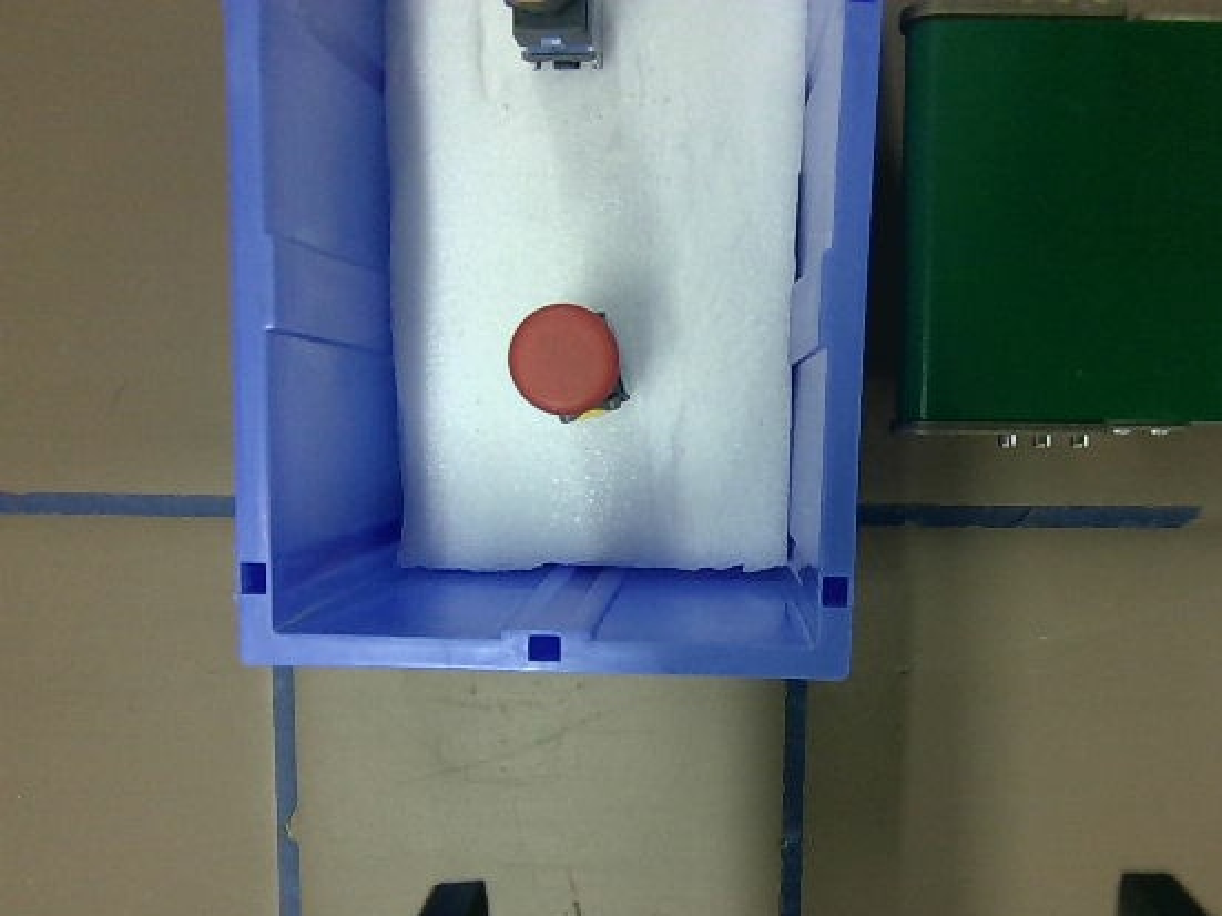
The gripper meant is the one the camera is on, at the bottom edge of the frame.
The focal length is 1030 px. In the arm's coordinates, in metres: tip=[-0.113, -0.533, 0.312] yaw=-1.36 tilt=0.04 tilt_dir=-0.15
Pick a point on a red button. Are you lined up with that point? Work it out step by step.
Red button: at (564, 360)
Going straight down, the gripper lands at: (751, 673)
Error right in the picture ≈ -0.061 m
Error up in the picture ≈ 0.104 m
Picture right, in the arm's axes = (cos(yaw), sin(yaw)) = (cos(-1.36), sin(-1.36)) = (0.209, -0.978)
Picture up, in the arm's axes = (-sin(yaw), cos(yaw)) = (0.978, 0.209)
Move = error right × picture right + error up × picture up = -0.061 × (0.209, -0.978) + 0.104 × (0.978, 0.209) = (0.089, 0.081) m
Goal = tip + move = (-0.113, -0.533) + (0.089, 0.081) = (-0.024, -0.452) m
Distance to move = √(0.089² + 0.081²) = 0.120 m
Lined up (within 0.02 m)? 0.120 ≥ 0.02, so no
